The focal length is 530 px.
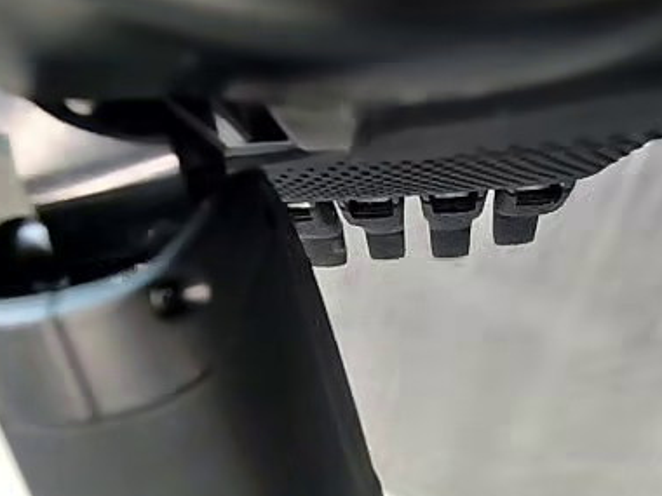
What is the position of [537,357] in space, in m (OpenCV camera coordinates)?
(0.303, 0.160, 0.728)

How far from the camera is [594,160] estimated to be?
7.0cm

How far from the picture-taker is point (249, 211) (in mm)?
60

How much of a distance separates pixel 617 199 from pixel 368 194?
59.7 centimetres

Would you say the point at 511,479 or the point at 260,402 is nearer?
the point at 260,402

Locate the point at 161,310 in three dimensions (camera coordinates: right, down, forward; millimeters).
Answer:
(-15, 6, 49)

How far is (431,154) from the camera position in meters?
0.067

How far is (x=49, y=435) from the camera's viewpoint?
49 mm

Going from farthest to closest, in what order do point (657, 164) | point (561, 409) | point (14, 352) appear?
point (561, 409) > point (657, 164) > point (14, 352)

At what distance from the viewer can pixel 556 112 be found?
0.188 ft

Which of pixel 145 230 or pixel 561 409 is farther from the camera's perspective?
pixel 561 409

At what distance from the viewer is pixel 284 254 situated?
6.3cm

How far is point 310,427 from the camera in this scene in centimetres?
5.9

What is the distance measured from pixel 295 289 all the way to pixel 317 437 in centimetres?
1.8

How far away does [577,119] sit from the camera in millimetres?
59

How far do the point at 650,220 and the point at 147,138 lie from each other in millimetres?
648

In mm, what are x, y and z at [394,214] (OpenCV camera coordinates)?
(15, -8, 125)

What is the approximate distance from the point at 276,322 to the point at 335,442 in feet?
0.058

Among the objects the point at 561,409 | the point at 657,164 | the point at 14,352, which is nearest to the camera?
the point at 14,352

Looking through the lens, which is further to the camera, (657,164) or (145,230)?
(657,164)

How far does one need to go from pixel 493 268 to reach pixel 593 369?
202 millimetres

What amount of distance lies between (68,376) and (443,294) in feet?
2.493

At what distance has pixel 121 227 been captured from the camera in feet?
0.182
